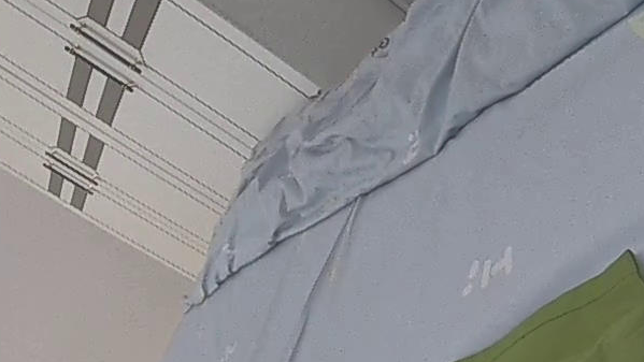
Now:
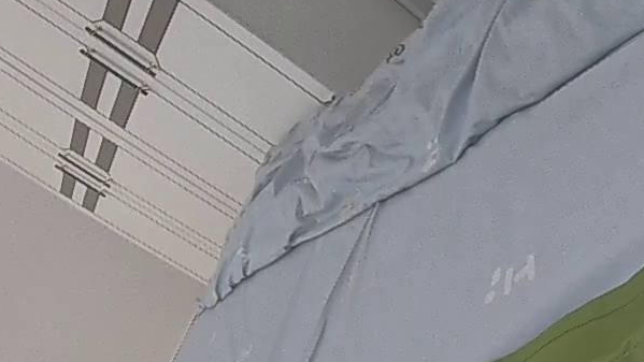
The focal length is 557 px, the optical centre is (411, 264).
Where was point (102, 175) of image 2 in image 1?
[89, 173]
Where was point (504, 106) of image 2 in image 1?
[484, 97]
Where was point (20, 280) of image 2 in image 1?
[10, 280]
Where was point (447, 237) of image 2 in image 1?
[427, 231]
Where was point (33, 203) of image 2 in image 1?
[22, 202]
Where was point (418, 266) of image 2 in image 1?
[398, 260]
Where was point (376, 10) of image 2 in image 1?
[363, 3]
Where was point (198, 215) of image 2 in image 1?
[186, 211]
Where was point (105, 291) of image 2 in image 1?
[96, 290]
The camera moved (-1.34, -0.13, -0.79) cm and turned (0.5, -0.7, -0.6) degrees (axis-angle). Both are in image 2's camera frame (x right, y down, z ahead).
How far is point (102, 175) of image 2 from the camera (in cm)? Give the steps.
Same point in image 1: (89, 173)
Lens distortion: too large to triangulate
Depth by eye ≈ 208.2 cm
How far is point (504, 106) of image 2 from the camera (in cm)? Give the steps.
Same point in image 1: (484, 97)
Lens distortion: small
Corrected for the turn = (484, 97) rotated by (-0.5, 0.7, 0.6) degrees = (492, 103)
Parallax in x = 492 - 504 = -12 px
Pixels from centre = 492 - 411 = 81 px
Depth = (focal length × move right - pixels from centre × move ahead) / parallax = (557 × (-1.34) - 81 × (-0.79)) / (-12) = (-746.38 - (-63.99)) / (-12) = -682.39 / (-12) = 56.9 cm
